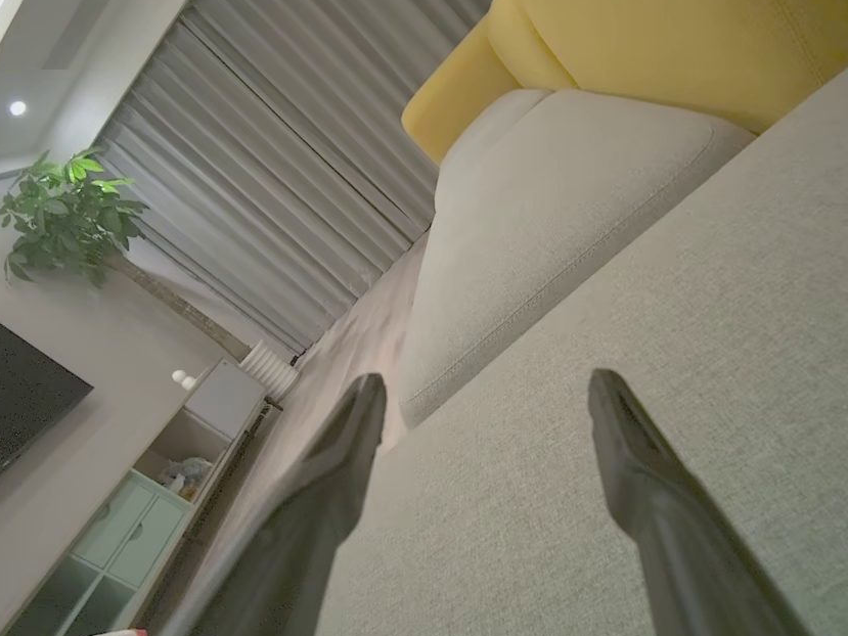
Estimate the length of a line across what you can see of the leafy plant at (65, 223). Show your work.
Physical span ≈ 78.3 cm
Edges: (19, 278), (108, 173)
Span in pixels = √((108 − 19)² + (278 − 173)²) = 138 px
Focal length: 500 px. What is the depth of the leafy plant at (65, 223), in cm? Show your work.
Distance = focal length × physical span ÷ span in pixels = 500 × 78.3 ÷ 138 = 283.7 cm
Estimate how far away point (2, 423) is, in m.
2.106
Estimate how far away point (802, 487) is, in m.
0.176
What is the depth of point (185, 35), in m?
3.088
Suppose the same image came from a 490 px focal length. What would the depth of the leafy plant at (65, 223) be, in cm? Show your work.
Distance = focal length × physical span ÷ span in pixels = 490 × 78.3 ÷ 138 = 278.0 cm
